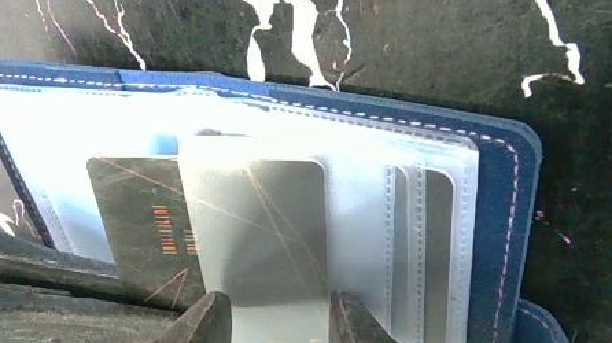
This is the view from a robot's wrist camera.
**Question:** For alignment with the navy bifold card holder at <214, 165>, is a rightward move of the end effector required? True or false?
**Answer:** false

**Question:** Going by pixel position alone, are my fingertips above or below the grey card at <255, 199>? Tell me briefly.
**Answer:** The fingertips appear below the grey card at <255, 199> in the photo.

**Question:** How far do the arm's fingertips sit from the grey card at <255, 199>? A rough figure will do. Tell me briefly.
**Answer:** The gap between the jaw tips and the grey card at <255, 199> is about 3 cm.

